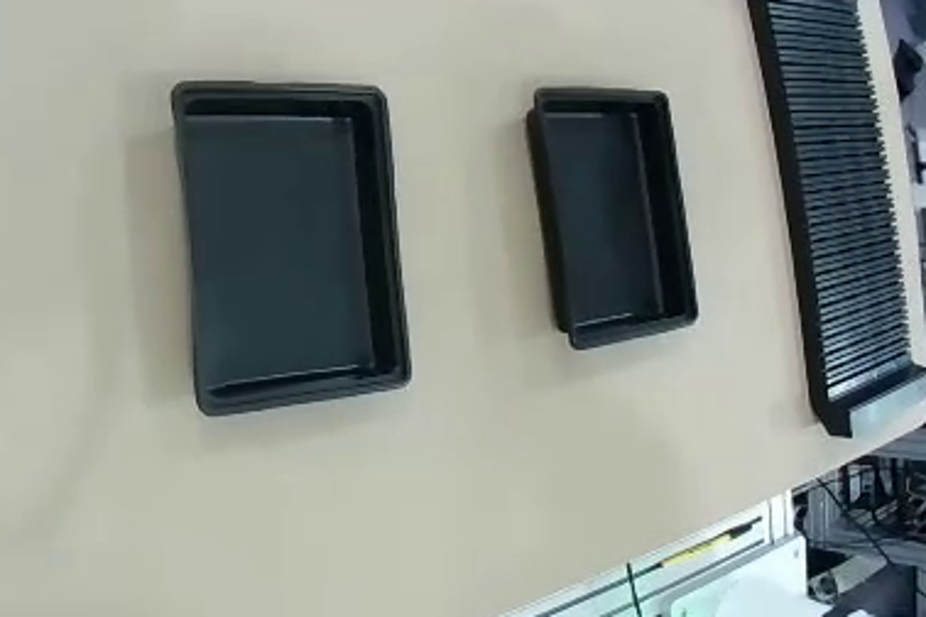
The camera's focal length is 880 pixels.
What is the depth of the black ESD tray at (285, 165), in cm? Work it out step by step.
True size ~ 19.0 cm
Opposite edges: (279, 86), (304, 401)
Size in the image = sqrt((304 - 279)**2 + (401 - 86)**2) = 316 px
Distance = focal length * true size / size in the image = 880 * 19.0 / 316 = 52.9 cm
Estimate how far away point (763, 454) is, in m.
0.787
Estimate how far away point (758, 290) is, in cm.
77.2
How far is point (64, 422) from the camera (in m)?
0.467
